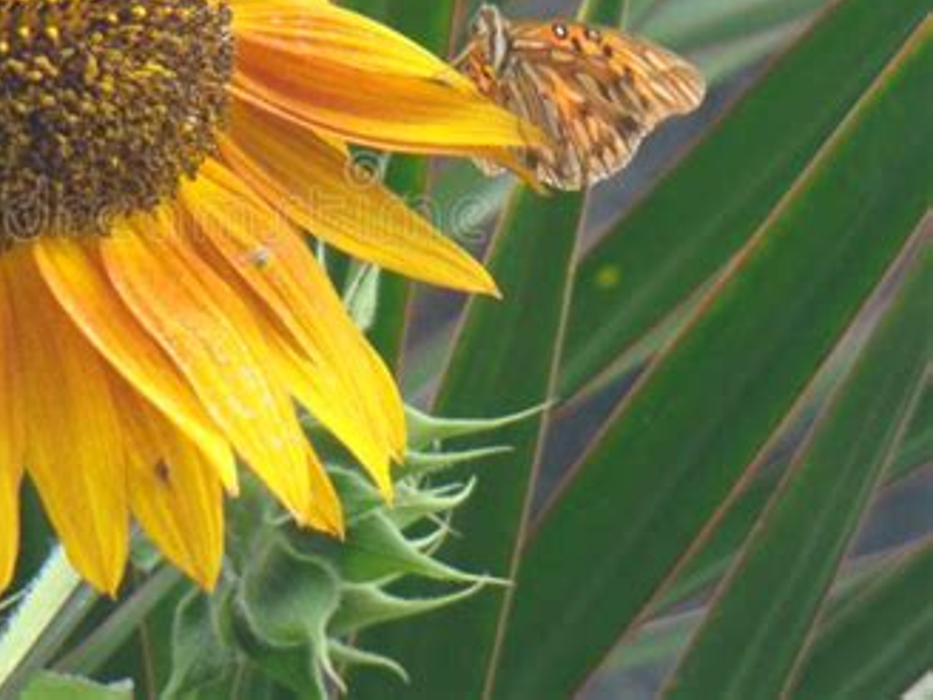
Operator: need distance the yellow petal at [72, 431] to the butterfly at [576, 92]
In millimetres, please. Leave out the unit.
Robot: 167
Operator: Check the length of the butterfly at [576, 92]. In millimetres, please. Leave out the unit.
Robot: 45
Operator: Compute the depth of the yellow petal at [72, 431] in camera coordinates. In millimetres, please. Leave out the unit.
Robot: 701
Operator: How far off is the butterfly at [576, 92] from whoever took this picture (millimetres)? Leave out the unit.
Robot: 830
